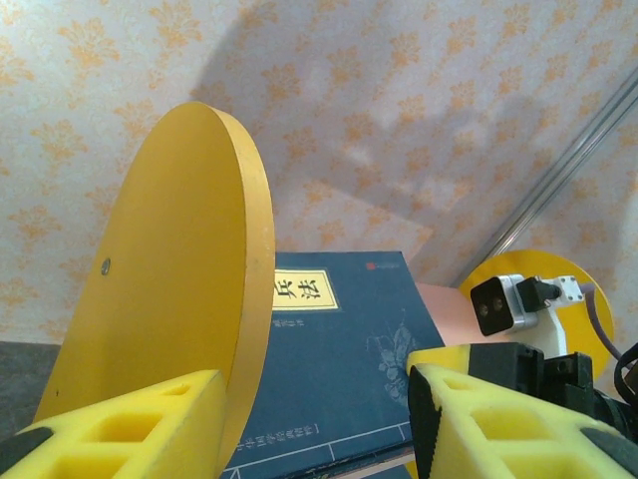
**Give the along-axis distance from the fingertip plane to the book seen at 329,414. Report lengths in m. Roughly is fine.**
0.08

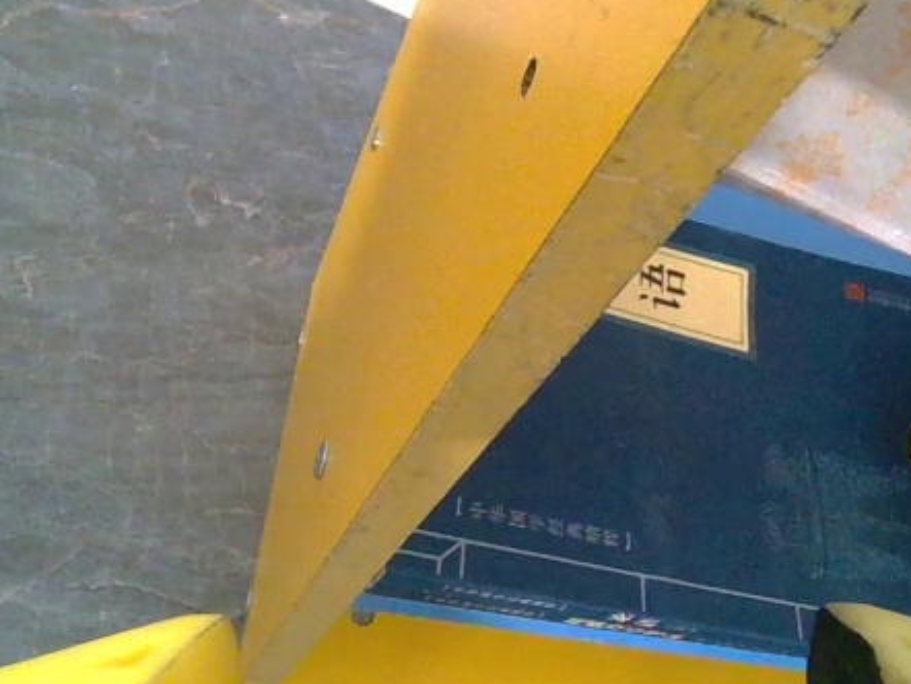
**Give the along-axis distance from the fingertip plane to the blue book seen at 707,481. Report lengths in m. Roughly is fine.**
0.12

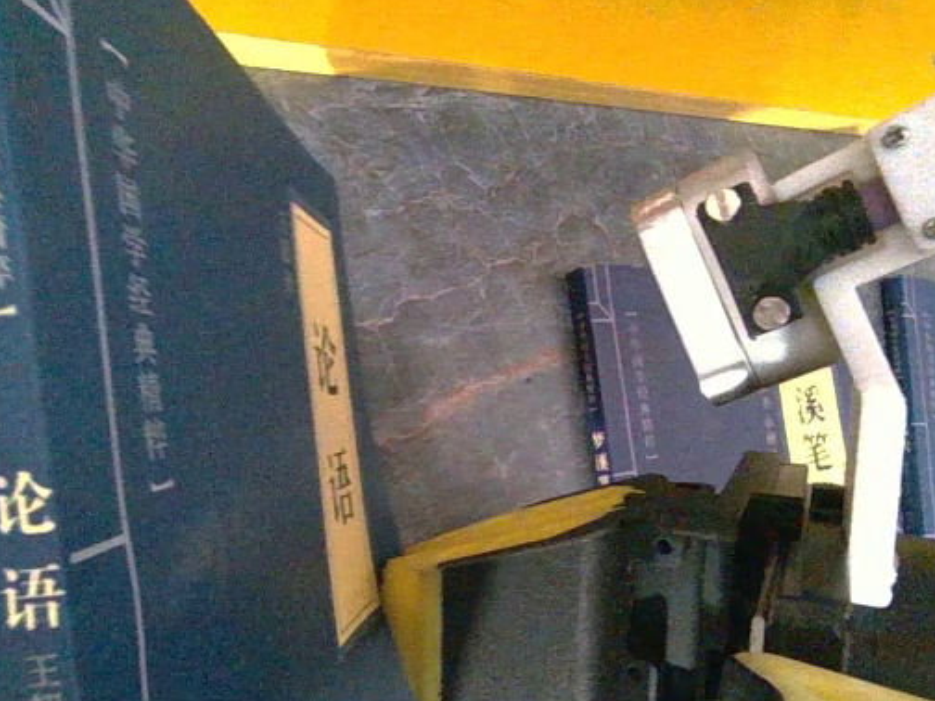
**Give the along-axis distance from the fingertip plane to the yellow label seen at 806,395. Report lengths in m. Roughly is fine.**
0.19

